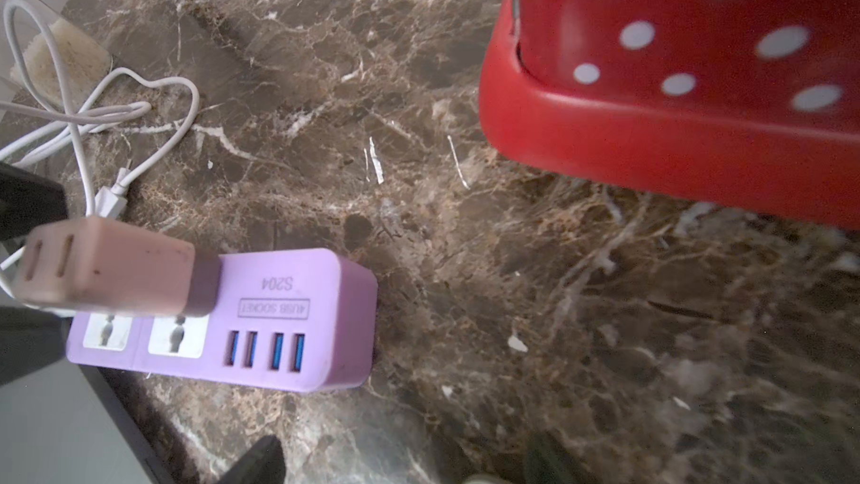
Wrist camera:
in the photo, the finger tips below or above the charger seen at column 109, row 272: below
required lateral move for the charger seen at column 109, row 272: left
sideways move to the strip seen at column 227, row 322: left: 73 millimeters
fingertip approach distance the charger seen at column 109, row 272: 24 millimeters
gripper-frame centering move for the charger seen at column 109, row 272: left: 93 millimeters and up: 43 millimeters
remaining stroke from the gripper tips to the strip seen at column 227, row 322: 43 millimeters
